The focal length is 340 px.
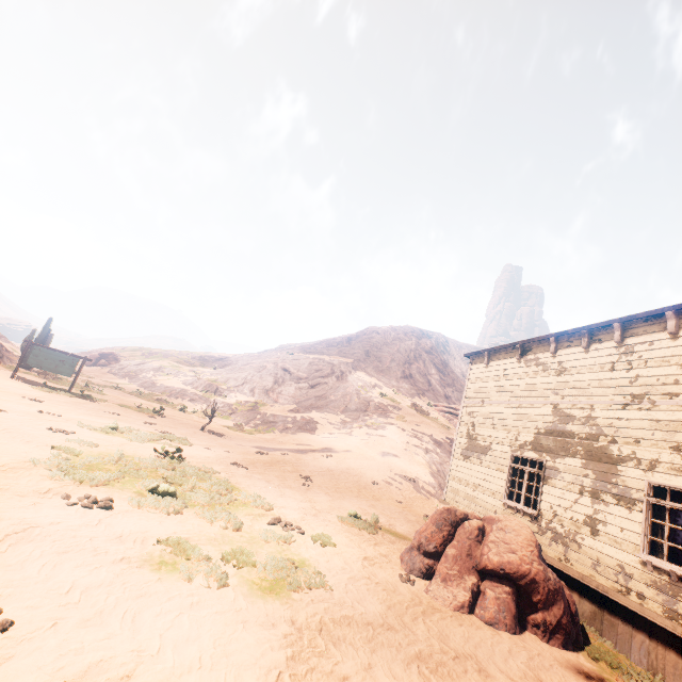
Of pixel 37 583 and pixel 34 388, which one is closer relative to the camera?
pixel 37 583

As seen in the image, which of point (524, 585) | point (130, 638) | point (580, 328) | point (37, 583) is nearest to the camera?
point (130, 638)

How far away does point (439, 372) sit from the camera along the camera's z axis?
56.0 m

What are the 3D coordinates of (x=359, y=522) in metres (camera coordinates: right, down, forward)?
(0.56, 5.46, 10.25)

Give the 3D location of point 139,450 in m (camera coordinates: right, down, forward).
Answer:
(-6.65, 3.60, 11.23)

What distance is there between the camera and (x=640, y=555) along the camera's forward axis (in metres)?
6.72

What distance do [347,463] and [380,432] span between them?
27.1 ft

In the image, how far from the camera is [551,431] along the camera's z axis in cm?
979

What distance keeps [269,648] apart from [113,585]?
212 centimetres

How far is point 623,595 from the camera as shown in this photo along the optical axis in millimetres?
6859

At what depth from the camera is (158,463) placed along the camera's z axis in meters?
10.1

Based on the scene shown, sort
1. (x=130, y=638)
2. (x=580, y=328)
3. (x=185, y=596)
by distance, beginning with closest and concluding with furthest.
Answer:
(x=130, y=638) < (x=185, y=596) < (x=580, y=328)

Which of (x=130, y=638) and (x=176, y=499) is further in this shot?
(x=176, y=499)

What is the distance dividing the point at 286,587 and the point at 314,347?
52369 millimetres

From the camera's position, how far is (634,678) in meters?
5.46

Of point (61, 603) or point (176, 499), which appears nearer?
point (61, 603)

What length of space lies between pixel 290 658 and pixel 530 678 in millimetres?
3717

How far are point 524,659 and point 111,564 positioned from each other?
6.47m

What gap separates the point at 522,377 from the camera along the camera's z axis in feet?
37.9

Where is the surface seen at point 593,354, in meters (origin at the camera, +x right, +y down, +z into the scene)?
(6.88, 0.36, 9.30)

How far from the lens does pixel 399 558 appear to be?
842 cm

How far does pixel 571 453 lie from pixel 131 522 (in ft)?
33.6

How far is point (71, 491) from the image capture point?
661 cm
